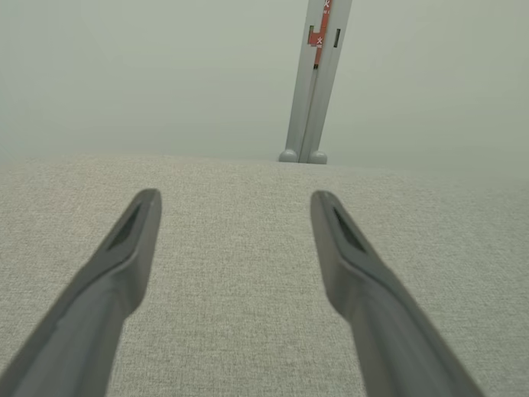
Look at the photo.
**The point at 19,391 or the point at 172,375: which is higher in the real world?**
the point at 19,391

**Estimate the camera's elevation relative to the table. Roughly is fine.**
22 centimeters

